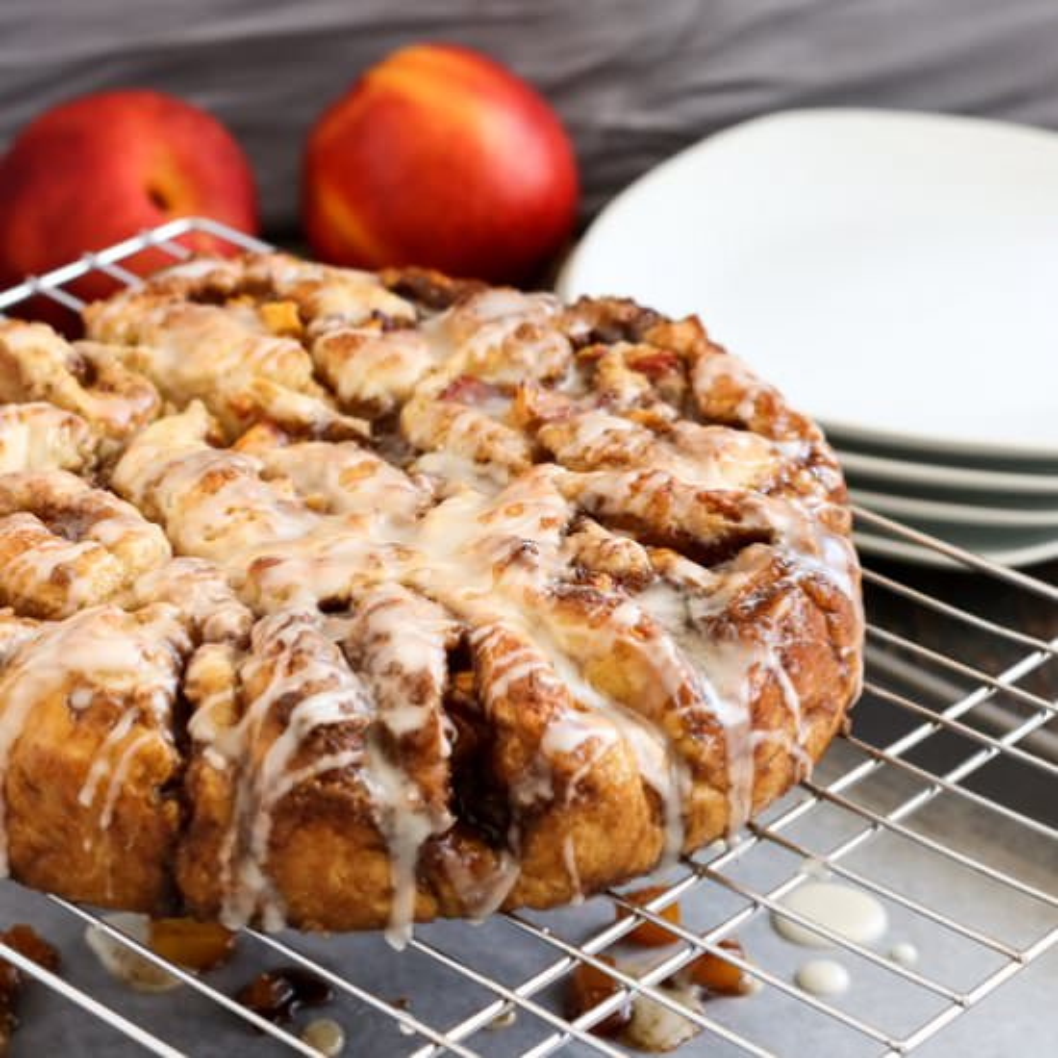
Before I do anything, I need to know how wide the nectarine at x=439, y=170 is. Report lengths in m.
Around 0.070 m, I'd say.

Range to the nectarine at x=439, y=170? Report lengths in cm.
Its depth is about 79.8 cm.

